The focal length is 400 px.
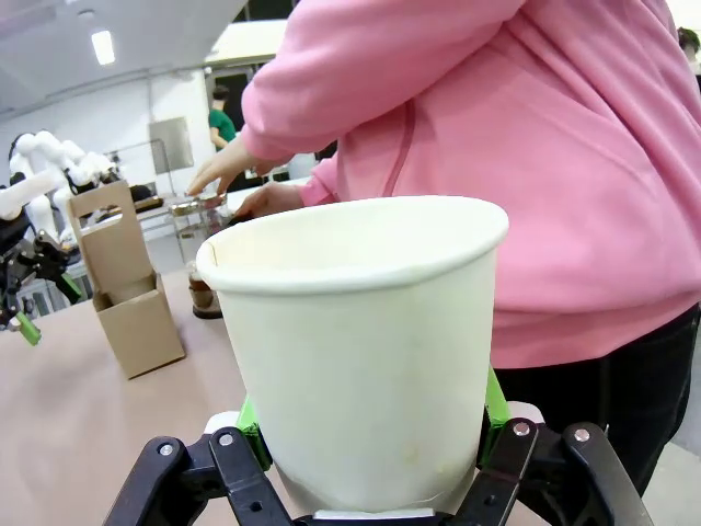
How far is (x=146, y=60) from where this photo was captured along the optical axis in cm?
435.8

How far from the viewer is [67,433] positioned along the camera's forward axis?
32.4 cm

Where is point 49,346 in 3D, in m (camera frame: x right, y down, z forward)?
(-0.510, 0.128, 0.531)

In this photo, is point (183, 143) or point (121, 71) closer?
point (121, 71)

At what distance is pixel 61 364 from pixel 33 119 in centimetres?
638.9

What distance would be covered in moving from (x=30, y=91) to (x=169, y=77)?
2218mm

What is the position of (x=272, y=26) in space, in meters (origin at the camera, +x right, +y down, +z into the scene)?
(-1.248, -3.879, 5.429)

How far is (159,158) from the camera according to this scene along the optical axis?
547.2 centimetres

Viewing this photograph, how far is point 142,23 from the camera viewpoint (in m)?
3.059

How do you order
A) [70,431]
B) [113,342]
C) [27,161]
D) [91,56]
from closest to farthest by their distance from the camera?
[70,431], [113,342], [27,161], [91,56]

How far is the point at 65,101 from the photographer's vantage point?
14.917ft

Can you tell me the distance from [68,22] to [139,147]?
3.063 metres

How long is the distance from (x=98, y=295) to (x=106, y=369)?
0.327 ft

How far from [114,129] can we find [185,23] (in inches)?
97.25

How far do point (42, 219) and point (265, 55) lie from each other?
510.3 cm

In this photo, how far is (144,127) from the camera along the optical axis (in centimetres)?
523.6

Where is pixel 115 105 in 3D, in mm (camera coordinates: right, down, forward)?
(-3560, -2505, 4939)

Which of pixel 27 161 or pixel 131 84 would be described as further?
pixel 131 84

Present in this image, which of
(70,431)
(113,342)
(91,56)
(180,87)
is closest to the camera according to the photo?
(70,431)

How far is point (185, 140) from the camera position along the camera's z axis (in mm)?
5584

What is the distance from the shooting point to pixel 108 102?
4.876 meters

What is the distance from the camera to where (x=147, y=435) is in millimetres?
324

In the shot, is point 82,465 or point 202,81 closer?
point 82,465
